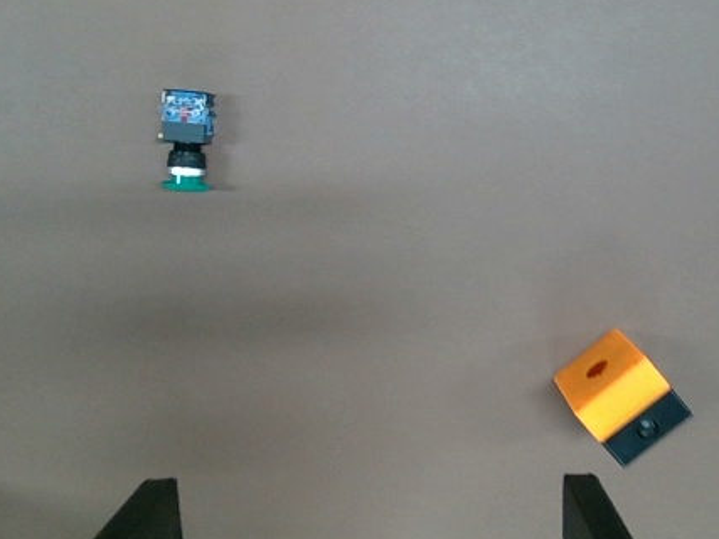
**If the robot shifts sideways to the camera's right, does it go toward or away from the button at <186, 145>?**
away from

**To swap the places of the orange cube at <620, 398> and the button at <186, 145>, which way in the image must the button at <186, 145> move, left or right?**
right

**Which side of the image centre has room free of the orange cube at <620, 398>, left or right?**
left

